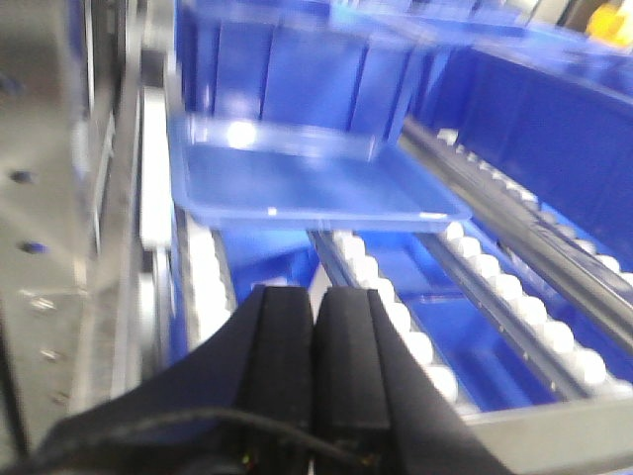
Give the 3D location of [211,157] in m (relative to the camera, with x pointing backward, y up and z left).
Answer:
(-0.629, 0.075, 0.119)

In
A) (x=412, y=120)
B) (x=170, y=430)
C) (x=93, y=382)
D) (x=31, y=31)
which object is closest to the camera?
(x=170, y=430)

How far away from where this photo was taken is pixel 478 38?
909 millimetres

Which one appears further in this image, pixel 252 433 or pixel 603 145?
pixel 603 145

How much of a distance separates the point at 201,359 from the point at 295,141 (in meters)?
0.629

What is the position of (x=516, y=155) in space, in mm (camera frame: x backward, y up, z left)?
(-720, 88, -312)

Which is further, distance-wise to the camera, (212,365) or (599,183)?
(599,183)

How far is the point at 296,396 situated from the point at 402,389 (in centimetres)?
1.7

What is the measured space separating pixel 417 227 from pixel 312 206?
0.124m

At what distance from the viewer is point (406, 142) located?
825 millimetres

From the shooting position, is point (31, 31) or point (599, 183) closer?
point (31, 31)

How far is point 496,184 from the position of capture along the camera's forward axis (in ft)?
2.258

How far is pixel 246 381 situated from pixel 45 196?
218 mm

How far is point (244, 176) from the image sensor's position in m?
0.605

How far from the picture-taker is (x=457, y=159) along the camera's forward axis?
0.742 metres

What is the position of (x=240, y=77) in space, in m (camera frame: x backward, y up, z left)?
(-0.641, 0.181, 0.082)

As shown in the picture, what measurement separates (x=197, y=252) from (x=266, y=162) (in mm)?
246

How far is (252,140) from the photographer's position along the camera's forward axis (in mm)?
678

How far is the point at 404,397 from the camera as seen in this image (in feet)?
0.256

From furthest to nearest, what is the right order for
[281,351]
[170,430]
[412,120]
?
[412,120]
[281,351]
[170,430]

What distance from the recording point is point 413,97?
850 millimetres

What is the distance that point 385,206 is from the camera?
0.595 metres
